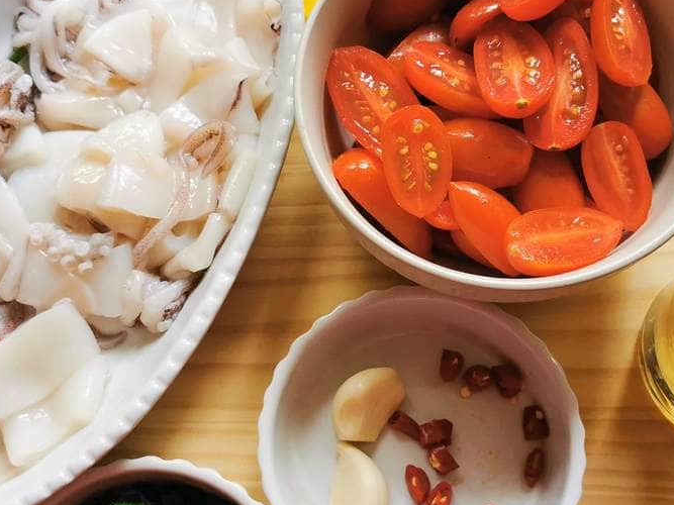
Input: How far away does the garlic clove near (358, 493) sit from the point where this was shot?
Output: approximately 41.9 centimetres
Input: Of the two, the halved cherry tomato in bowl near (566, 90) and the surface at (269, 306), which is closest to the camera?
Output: the halved cherry tomato in bowl near (566, 90)
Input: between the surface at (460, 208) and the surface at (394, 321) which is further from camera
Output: the surface at (394, 321)
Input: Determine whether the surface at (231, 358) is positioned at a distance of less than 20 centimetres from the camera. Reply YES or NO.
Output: NO
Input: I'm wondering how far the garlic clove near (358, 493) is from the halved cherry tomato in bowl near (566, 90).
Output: approximately 15.0 centimetres
